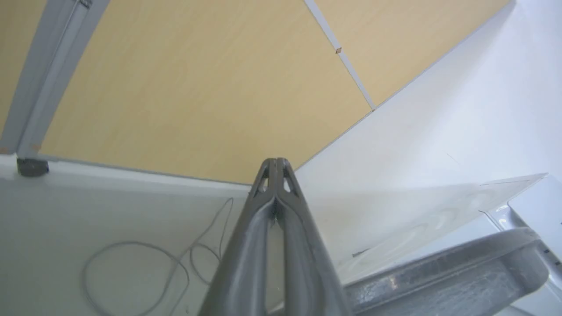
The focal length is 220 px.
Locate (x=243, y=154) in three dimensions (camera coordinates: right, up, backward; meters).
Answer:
(-0.141, -0.007, -0.846)

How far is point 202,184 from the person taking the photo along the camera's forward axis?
0.924 meters

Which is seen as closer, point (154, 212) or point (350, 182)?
point (154, 212)

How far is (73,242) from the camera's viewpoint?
1.707 feet

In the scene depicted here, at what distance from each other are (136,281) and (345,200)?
90.0 cm

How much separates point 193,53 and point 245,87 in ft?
0.543

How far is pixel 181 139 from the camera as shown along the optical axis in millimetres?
673

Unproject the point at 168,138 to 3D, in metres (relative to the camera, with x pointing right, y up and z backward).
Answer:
(-0.334, 0.045, -0.649)

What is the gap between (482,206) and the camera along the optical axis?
47.0 cm

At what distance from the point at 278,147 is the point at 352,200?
1.589 feet

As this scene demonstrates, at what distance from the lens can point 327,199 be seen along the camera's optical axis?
1147mm

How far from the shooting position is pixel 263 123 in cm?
75.5

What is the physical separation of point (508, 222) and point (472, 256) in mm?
418

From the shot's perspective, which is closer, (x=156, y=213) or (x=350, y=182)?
(x=156, y=213)

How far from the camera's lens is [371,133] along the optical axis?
3.544ft

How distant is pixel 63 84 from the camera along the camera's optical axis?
16.68 inches

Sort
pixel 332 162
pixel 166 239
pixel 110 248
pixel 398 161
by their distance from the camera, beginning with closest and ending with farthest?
1. pixel 110 248
2. pixel 166 239
3. pixel 398 161
4. pixel 332 162

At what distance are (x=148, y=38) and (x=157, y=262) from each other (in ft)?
2.003

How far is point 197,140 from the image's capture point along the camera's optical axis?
2.300 feet

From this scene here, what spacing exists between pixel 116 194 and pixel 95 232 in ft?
0.458

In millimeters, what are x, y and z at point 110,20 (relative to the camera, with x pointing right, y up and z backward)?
(-307, 242, -376)

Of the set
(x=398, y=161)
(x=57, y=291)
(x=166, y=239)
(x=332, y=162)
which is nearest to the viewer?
(x=57, y=291)

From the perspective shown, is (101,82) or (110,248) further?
(110,248)
